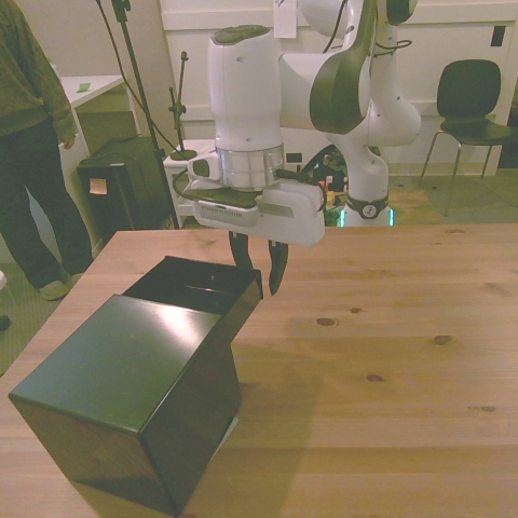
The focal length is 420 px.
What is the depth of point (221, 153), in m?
0.51
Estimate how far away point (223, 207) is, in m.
0.58
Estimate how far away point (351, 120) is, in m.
0.53
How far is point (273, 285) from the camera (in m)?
0.61
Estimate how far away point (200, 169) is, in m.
0.55
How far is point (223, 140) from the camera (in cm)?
50.4
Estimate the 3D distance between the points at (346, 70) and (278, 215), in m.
0.19
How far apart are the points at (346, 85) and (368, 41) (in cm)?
10.0
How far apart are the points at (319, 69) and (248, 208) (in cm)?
19.4
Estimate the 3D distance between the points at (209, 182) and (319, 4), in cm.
32.5
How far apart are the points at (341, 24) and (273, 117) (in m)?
0.24
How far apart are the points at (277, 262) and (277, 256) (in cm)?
1.0
